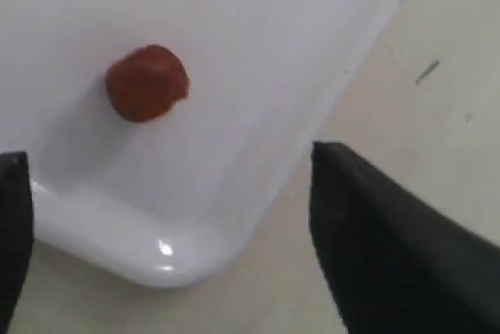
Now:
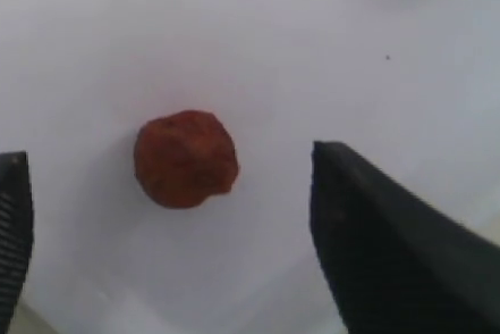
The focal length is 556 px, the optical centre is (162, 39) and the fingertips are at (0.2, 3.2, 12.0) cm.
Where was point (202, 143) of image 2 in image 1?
[160, 63]
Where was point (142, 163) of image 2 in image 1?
[115, 94]
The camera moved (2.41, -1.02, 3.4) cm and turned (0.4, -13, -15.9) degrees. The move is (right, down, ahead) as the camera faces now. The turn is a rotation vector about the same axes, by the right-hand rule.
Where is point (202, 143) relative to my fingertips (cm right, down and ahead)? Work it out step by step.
Match in image 1: (160, 63)
Lens distortion: small
Without the rotation = (160, 63) rotated by (-0.4, 13, 15.9) degrees = (279, 84)
Shift in x = 279 - 202 = 77 px
Pixels from centre = 279 - 162 = 117 px
Depth = (focal length * move right - pixels from centre * move ahead) / shift = (556 * 2.41 - 117 * 3.4) / 77 = (1339.96 - 397.8) / 77 = 942.16 / 77 = 12.2 cm
Right of the camera = (x - centre x) * depth / focal length = (202 - 162) * 12.2 / 556 = 0.9 cm
Down from the camera = (y - centre y) * depth / focal length = (143 - 39) * 12.2 / 556 = 2.3 cm
From the fingertips = (right, down, depth) - fingertips = (0.9, 2.3, 12.2) - (0.2, 3.2, 12.0) = (0.7, -0.9, 0.2) cm
Between the fingers? maybe
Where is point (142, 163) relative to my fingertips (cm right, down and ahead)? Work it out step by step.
Match in image 1: (115, 94)
Lens distortion: small
Without the rotation = (115, 94) rotated by (-0.4, 13, 15.9) degrees = (226, 101)
Shift in x = 226 - 142 = 84 px
Pixels from centre = 226 - 162 = 64 px
Depth = (focal length * move right - pixels from centre * move ahead) / shift = (556 * 2.41 - 64 * 3.4) / 84 = (1339.96 - 217.6) / 84 = 1122.36 / 84 = 13.4 cm
Right of the camera = (x - centre x) * depth / focal length = (142 - 162) * 13.4 / 556 = -0.5 cm
Down from the camera = (y - centre y) * depth / focal length = (163 - 39) * 13.4 / 556 = 3.0 cm
From the fingertips = (right, down, depth) - fingertips = (-0.5, 3.0, 13.4) - (0.2, 3.2, 12.0) = (-0.7, -0.2, 1.4) cm
Between the fingers? maybe
